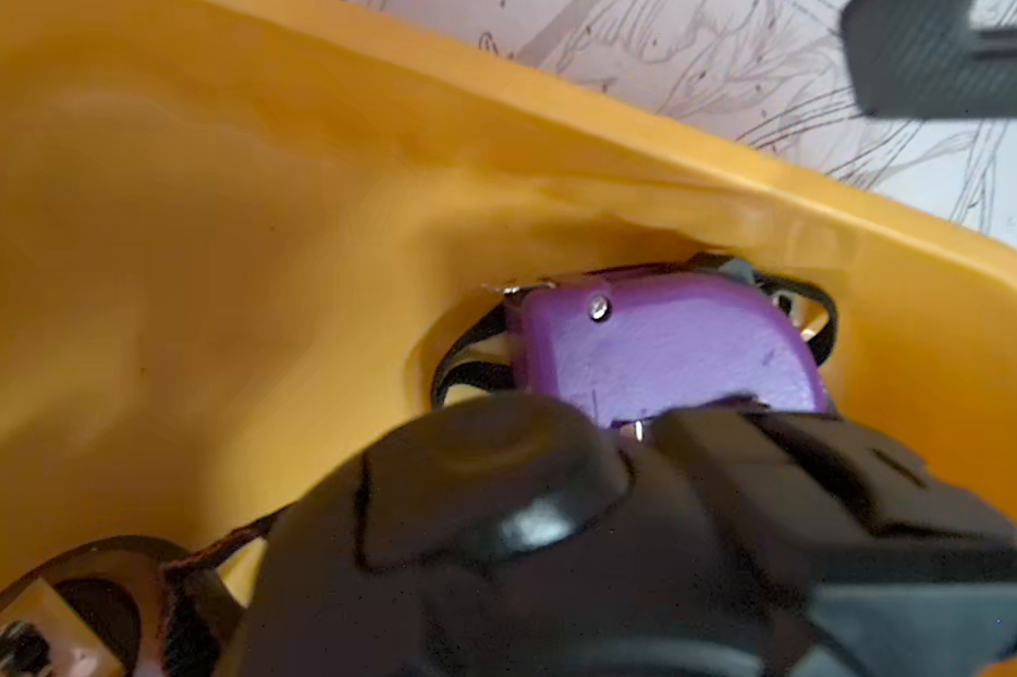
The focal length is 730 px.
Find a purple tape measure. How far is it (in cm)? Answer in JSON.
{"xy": [642, 340], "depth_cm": 14.4}
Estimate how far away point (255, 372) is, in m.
0.158
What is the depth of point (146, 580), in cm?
12.7
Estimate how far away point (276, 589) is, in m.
0.068
